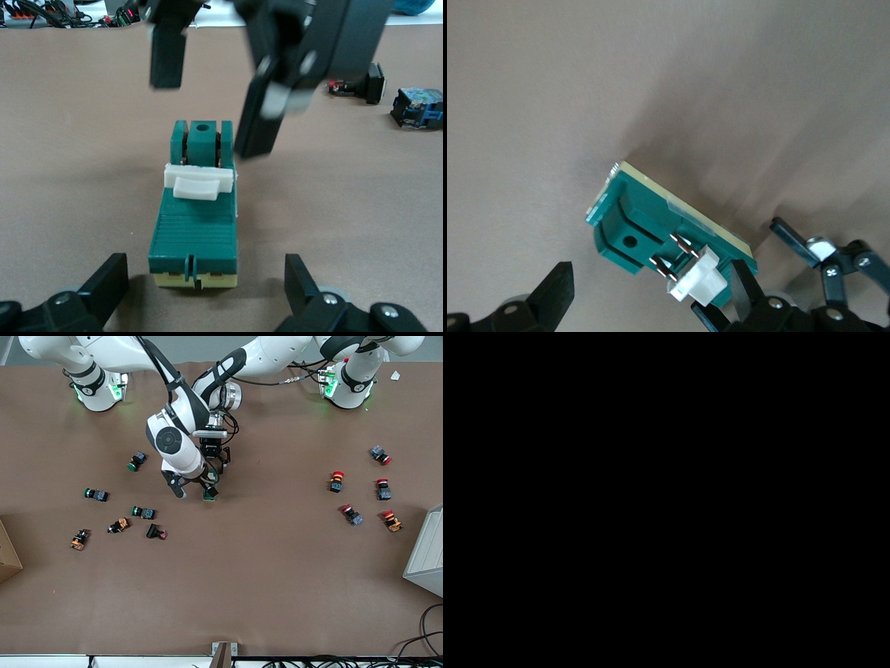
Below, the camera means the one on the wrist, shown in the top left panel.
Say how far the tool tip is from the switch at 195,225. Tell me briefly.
Measured from the fingertips, the switch at 195,225 is 4.2 cm away.
